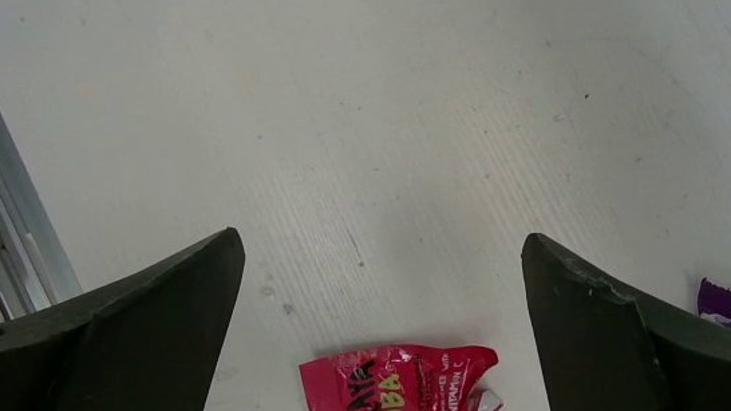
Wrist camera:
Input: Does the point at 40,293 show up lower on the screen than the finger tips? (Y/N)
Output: Y.
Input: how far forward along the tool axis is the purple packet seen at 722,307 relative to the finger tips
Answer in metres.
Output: 0.034 m.
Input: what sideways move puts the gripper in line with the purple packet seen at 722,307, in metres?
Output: 0.162 m to the right.
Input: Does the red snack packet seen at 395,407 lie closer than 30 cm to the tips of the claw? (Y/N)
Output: Y.
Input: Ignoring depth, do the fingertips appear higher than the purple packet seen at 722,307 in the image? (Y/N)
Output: Y.
